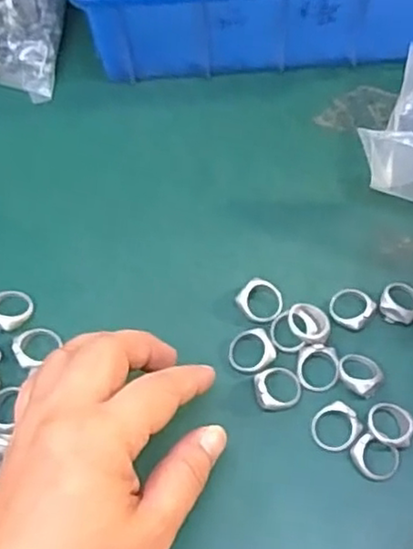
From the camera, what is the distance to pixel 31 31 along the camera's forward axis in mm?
438

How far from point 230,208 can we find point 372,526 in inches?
7.54

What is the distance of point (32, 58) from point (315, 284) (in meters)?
0.22

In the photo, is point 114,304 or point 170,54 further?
point 170,54

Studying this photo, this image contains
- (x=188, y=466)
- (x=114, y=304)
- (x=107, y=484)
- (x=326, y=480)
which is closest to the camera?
(x=107, y=484)

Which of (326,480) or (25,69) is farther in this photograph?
(25,69)

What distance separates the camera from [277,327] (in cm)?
34.6

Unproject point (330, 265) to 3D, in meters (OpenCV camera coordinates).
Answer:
(0.070, -0.005, 0.368)

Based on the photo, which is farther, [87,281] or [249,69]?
[249,69]

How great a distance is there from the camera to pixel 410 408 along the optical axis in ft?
1.05

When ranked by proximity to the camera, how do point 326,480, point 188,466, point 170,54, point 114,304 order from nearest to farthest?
1. point 188,466
2. point 326,480
3. point 114,304
4. point 170,54

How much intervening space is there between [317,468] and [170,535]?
0.295 ft

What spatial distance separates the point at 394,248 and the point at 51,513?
0.771 ft

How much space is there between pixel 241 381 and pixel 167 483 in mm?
87

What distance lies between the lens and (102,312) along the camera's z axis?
0.36 metres

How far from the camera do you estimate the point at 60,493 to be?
0.24m

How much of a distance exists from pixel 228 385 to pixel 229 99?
190 millimetres

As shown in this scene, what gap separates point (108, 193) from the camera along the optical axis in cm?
39.4

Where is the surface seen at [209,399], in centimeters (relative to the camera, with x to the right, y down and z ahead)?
(0.2, 6.4, 33.0)

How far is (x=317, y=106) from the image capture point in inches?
16.62

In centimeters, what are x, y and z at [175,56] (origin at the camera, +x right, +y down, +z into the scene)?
(-1.7, -13.0, 41.5)

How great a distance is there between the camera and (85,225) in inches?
15.14

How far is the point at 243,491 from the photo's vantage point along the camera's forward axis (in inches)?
12.06
